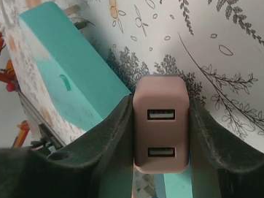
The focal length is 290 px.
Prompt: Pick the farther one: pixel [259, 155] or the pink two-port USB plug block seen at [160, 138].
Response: the pink two-port USB plug block seen at [160, 138]

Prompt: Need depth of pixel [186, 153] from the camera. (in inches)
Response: The camera is 5.2 in from pixel [186, 153].

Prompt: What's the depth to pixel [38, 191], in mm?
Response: About 44 mm from the camera.

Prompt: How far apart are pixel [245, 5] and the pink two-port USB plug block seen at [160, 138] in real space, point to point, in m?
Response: It's about 0.069 m.

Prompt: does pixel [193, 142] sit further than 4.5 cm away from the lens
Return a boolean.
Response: true

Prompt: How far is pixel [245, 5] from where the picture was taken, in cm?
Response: About 11.2 cm from the camera.

